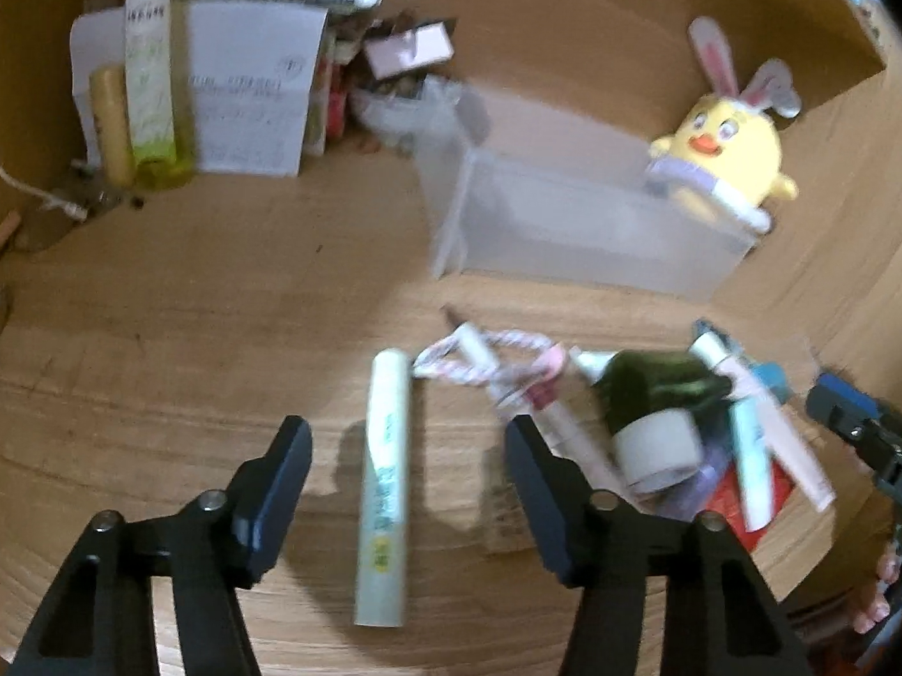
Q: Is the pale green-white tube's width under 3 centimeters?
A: Yes.
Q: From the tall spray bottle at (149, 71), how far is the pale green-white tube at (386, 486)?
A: Roughly 28.4 centimeters.
